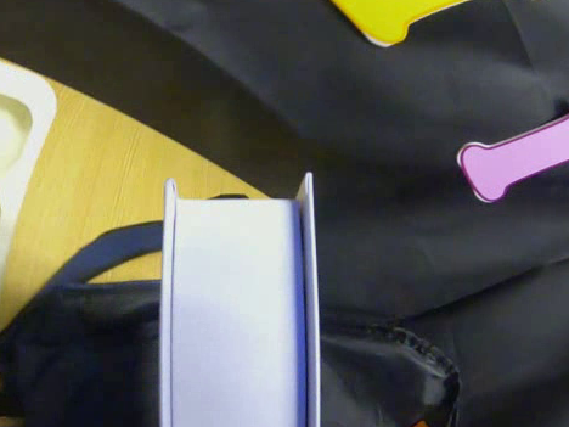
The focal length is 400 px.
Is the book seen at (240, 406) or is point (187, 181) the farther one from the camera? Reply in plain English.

In terms of distance to the camera, between the book seen at (240, 406) and point (187, 181) the larger belongs to point (187, 181).

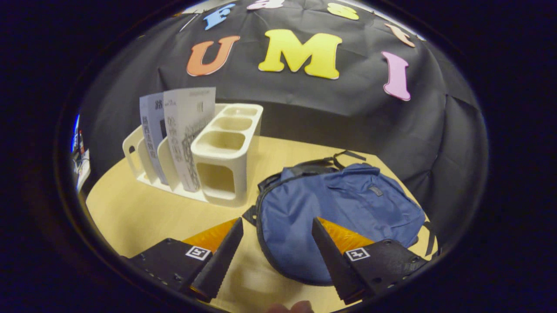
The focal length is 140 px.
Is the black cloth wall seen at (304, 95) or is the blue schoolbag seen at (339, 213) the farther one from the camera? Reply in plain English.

In terms of distance to the camera, between the black cloth wall seen at (304, 95) and the blue schoolbag seen at (339, 213) the larger belongs to the black cloth wall.

